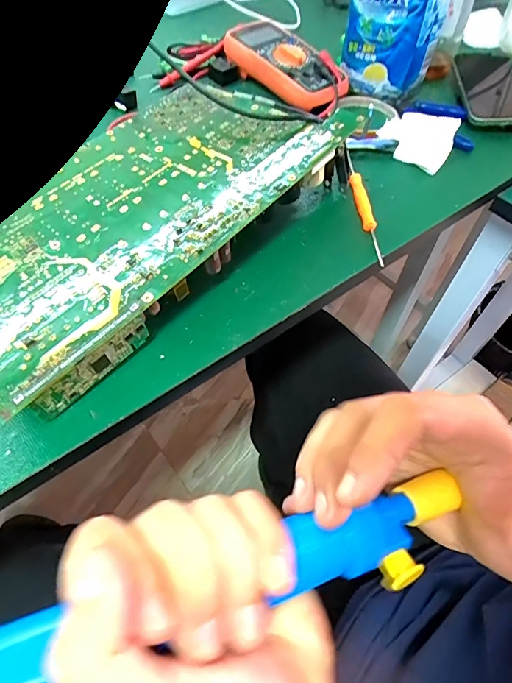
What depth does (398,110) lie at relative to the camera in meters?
0.505

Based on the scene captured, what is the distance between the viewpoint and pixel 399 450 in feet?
0.512

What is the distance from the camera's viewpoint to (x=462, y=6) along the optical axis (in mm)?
517

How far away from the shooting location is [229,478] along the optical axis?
103.1 cm

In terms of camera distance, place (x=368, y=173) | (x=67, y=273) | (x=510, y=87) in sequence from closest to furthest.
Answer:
(x=67, y=273) < (x=368, y=173) < (x=510, y=87)

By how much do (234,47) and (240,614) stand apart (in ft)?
2.074

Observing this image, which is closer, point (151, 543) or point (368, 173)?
point (151, 543)

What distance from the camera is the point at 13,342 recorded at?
0.269 m

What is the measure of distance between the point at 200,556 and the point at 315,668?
0.221 feet

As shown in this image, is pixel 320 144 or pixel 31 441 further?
pixel 320 144

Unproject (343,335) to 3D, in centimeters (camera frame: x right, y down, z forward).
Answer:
(12.6, -0.9, 59.7)

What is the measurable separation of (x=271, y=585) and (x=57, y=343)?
0.657 feet

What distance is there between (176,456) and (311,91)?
0.885 metres

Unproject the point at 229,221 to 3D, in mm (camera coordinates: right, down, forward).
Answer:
(-20, -91, 318)

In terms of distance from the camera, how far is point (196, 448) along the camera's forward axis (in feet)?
3.650

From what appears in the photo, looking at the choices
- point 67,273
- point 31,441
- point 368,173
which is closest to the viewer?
point 31,441

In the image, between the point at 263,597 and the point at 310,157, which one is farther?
the point at 310,157

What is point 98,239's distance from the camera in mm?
318

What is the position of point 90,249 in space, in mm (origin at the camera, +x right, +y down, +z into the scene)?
(-124, -69, 313)

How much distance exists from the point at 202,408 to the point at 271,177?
854 millimetres

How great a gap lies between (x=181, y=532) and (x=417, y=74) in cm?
58.5

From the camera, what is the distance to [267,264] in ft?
1.200

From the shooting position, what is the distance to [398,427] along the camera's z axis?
158mm
